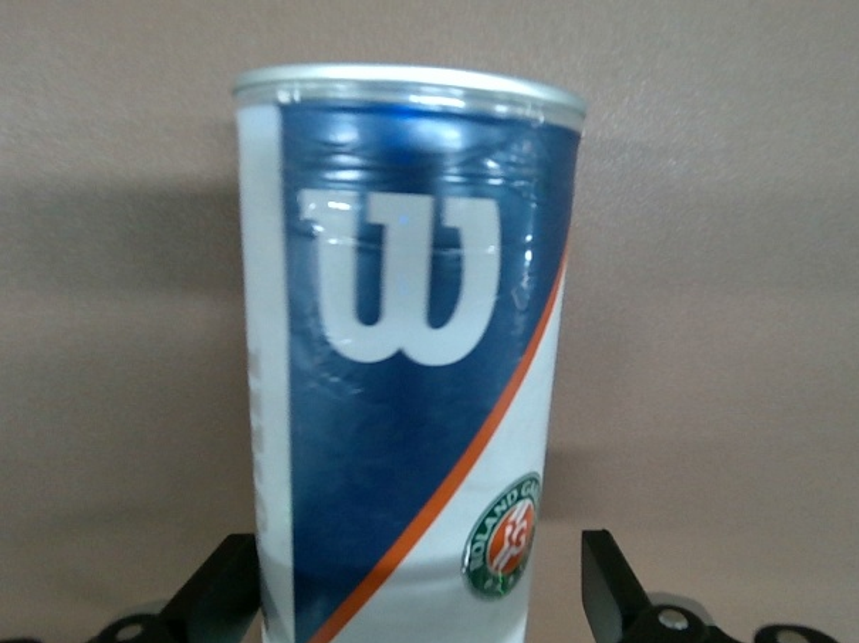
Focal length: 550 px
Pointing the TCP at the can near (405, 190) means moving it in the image up.
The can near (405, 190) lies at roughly 3.6 inches from the camera.
